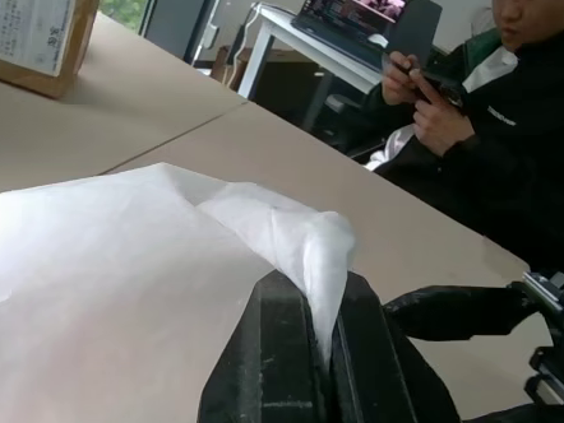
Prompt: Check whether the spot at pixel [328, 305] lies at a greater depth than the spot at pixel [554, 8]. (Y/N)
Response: N

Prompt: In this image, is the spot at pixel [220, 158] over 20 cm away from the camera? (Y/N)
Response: Y

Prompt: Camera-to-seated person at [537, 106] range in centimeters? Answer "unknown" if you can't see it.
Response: 90.2 cm

